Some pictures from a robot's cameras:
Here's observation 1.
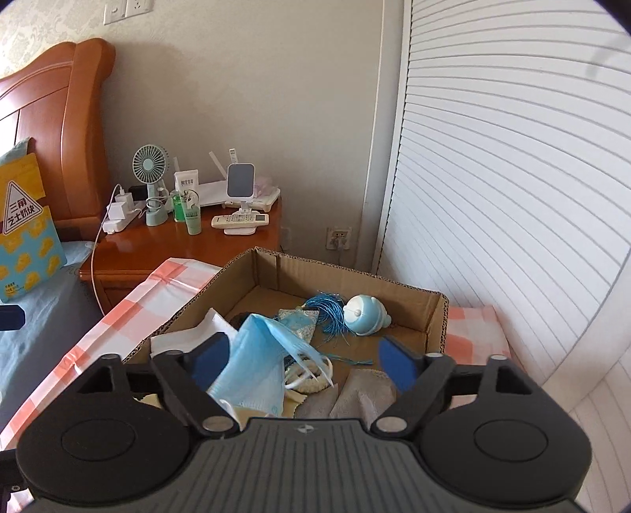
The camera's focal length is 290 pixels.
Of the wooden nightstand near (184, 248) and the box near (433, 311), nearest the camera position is the box.
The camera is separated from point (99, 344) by 31 centimetres.
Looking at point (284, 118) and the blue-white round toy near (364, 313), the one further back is point (284, 118).
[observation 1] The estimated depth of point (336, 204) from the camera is 95 centimetres.
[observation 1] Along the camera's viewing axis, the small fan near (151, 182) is 66 centimetres out.
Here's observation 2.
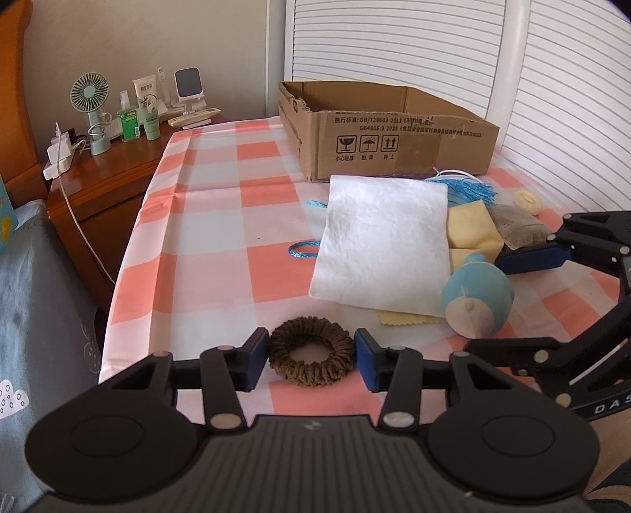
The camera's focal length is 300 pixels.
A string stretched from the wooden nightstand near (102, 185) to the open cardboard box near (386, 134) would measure 49 centimetres.
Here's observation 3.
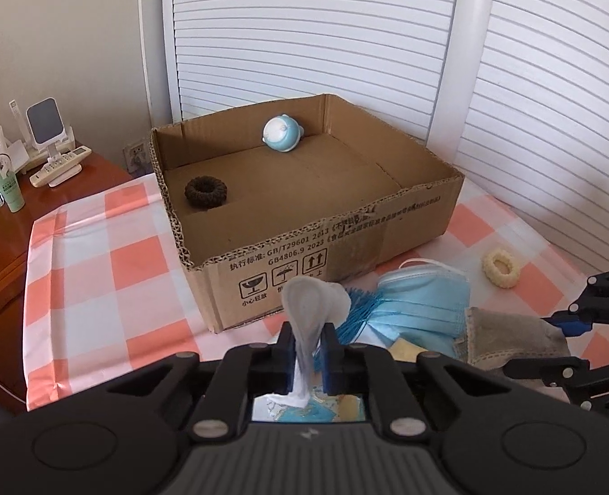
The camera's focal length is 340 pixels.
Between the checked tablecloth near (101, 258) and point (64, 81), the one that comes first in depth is the checked tablecloth near (101, 258).
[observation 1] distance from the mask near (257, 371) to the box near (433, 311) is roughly 22 centimetres
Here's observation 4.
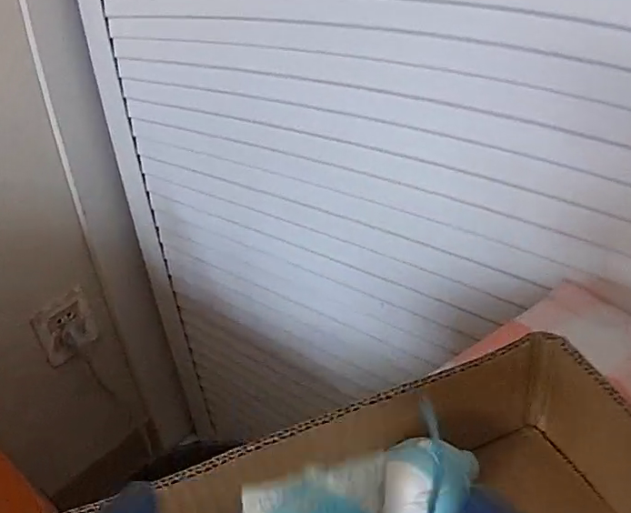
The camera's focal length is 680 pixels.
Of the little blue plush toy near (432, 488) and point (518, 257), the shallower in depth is the little blue plush toy near (432, 488).
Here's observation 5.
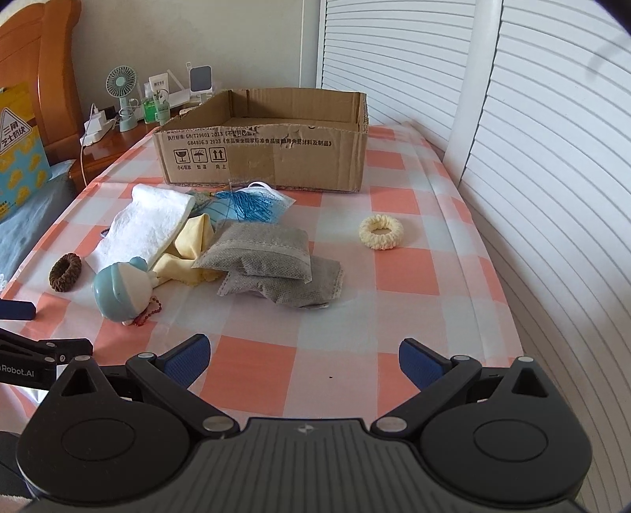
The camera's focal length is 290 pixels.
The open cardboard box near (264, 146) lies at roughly 30 centimetres from the camera.
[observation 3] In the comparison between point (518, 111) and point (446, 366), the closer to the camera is point (446, 366).
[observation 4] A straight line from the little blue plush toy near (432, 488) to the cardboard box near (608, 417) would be 9 centimetres long.
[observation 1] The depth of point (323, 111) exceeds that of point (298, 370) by 50 centimetres.
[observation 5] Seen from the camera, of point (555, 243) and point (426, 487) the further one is point (555, 243).
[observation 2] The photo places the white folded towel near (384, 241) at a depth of 21 centimetres.
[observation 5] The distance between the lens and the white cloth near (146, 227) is 25 centimetres.
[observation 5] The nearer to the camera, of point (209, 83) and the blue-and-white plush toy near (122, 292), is the blue-and-white plush toy near (122, 292).
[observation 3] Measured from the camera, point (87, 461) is 4 centimetres away.
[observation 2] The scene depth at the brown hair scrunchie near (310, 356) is 16 centimetres.
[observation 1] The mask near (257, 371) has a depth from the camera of 24 centimetres.
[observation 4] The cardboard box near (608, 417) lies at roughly 28 centimetres from the camera.
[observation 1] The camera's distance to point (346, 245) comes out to 104 centimetres.
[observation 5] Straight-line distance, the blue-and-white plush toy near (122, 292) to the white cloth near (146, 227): 9 centimetres.
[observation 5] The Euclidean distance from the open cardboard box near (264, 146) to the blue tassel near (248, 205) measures 8 centimetres.
